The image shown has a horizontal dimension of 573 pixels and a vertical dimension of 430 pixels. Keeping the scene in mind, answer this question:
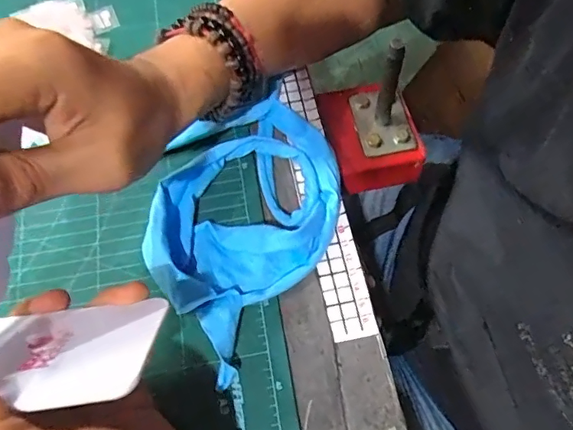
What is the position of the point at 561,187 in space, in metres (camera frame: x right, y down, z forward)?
(0.150, -0.015, 0.258)

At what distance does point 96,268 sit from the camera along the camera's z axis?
31.4 cm

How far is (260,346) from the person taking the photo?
286 millimetres

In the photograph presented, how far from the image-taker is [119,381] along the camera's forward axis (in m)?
0.185

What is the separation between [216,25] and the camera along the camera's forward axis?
0.281m

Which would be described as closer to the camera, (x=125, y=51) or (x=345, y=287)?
(x=345, y=287)

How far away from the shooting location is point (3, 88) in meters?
0.177

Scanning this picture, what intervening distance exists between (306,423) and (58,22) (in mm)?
356

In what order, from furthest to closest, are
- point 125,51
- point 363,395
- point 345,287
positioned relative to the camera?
point 125,51, point 345,287, point 363,395

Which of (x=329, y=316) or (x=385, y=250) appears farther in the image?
(x=385, y=250)

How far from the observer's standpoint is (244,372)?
28.0 cm

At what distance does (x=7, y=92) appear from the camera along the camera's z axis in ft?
0.584

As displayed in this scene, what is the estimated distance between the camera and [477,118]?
0.360 meters

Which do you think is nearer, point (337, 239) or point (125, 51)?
point (337, 239)

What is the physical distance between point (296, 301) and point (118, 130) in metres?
0.148

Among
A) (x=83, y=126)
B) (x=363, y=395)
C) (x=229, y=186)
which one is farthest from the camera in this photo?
(x=229, y=186)

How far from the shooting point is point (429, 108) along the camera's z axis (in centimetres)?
38.2

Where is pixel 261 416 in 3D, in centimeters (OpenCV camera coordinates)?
(-1.4, 11.3, 26.9)

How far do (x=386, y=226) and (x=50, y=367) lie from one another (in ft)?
1.313

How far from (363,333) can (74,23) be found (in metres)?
0.333

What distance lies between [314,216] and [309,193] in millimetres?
18

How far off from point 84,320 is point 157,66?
5.38 inches

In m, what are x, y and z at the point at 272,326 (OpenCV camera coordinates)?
(-0.008, 0.067, 0.292)
